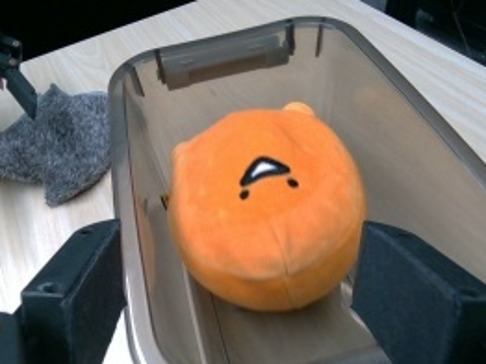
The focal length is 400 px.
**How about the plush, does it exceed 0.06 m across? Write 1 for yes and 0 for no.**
1

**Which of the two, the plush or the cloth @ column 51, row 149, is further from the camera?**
the cloth

